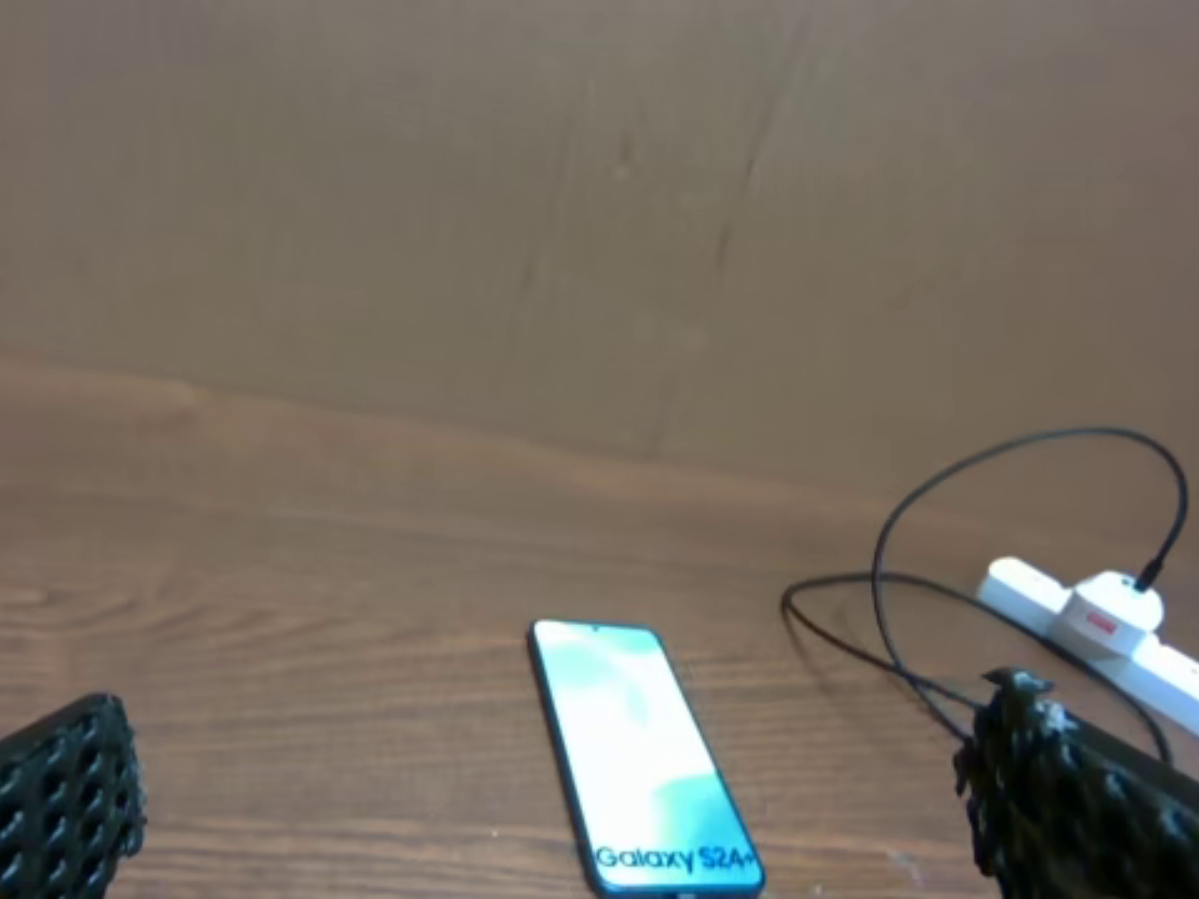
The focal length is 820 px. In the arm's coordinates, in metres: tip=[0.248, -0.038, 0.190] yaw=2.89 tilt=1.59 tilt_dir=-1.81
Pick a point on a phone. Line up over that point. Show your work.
Phone: pixel (663, 835)
Going straight down, the gripper lands: below the picture
Error right in the picture ≈ 0.113 m
Error up in the picture ≈ 0.164 m
Picture right, in the arm's axes = (cos(yaw), sin(yaw)) = (cos(2.89), sin(2.89)) = (-0.969, 0.249)
Picture up, in the arm's axes = (-sin(yaw), cos(yaw)) = (-0.249, -0.969)
Move = error right × picture right + error up × picture up = 0.113 × (-0.969, 0.249) + 0.164 × (-0.249, -0.969) = (-0.150, -0.131) m
Goal = tip + move = (0.248, -0.038) + (-0.150, -0.131) = (0.098, -0.169) m
Length of the move = √((-0.150)² + (-0.131)²) = 0.199 m
Lined up to begin with (within 0.02 m)? 0.199 ≥ 0.02, so no
